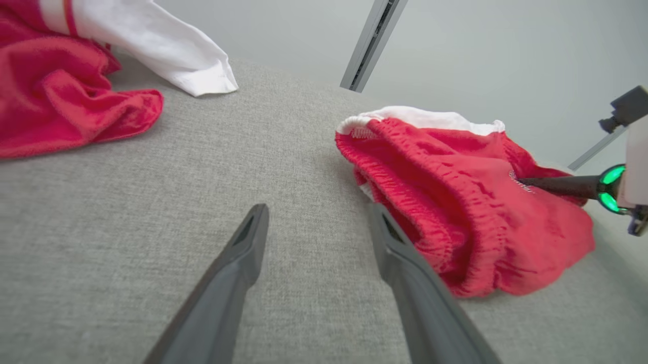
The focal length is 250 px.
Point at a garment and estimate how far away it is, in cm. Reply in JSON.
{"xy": [500, 234], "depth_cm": 11.2}
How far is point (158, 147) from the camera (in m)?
0.14
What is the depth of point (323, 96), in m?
0.27
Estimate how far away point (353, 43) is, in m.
0.60
